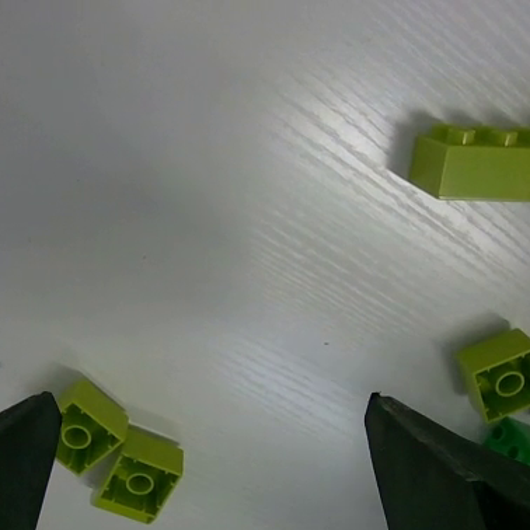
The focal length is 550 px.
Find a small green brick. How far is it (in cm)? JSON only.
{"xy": [147, 470], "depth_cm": 26.1}
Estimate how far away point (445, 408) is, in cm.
27.7
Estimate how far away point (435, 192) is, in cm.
20.0
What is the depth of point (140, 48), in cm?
19.8
